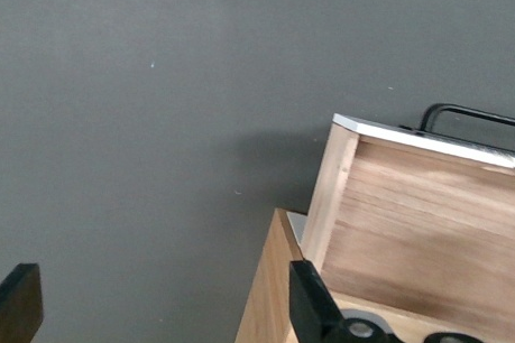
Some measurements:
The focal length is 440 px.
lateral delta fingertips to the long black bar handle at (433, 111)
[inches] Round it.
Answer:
Right by 9 inches
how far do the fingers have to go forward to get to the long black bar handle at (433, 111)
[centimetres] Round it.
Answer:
25 centimetres
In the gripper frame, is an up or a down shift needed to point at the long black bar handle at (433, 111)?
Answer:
Up
